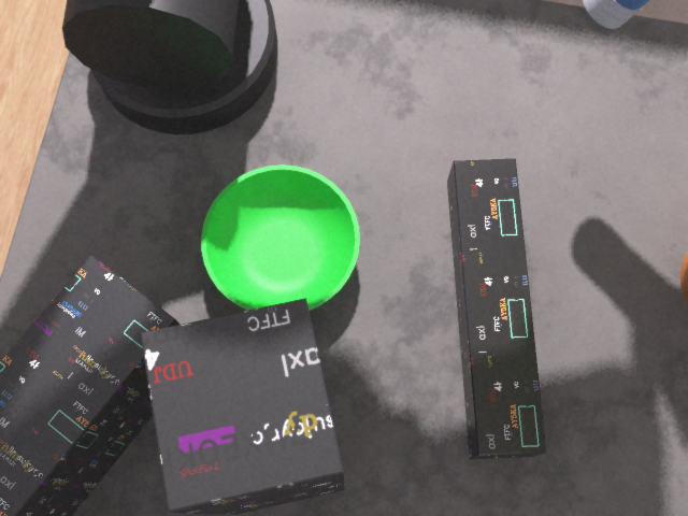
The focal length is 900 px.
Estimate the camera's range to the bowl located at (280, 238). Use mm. 591
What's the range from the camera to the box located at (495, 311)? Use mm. 542
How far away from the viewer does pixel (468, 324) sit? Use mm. 540
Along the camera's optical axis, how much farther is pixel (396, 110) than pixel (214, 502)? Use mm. 277
